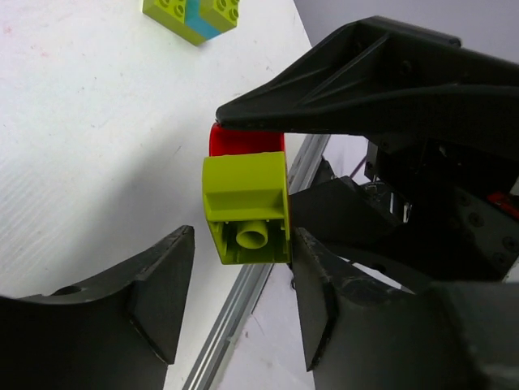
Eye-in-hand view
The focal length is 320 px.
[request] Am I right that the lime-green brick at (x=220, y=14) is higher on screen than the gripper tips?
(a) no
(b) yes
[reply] b
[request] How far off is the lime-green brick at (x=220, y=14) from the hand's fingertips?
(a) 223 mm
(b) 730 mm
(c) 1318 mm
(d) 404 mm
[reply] a
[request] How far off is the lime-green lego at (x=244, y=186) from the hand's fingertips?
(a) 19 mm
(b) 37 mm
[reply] b
